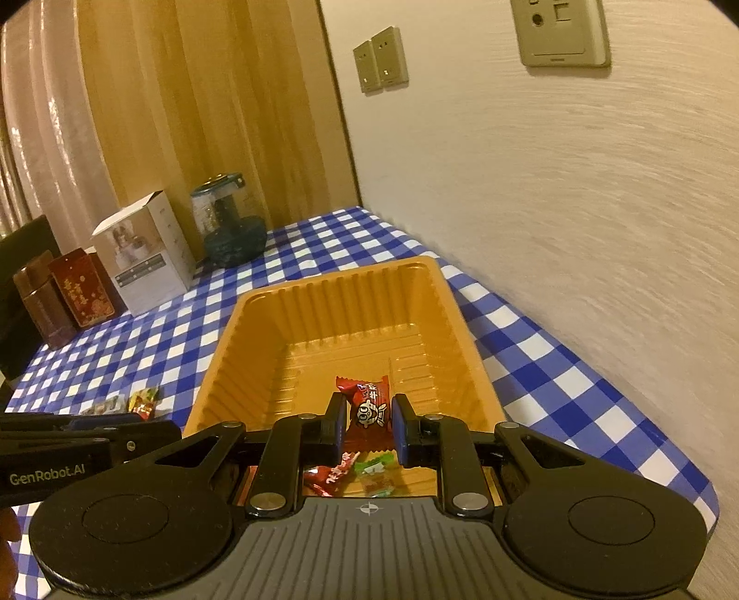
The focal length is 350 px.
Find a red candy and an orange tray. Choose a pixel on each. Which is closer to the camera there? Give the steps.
Red candy: pixel (370, 432), depth ~ 13.4 cm
Orange tray: pixel (391, 319), depth ~ 37.1 cm
Compare the depths: 13.4 < 37.1
Closer to the camera: red candy
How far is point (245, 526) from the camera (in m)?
0.05
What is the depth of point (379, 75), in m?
0.42
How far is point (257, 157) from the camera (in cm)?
62.5
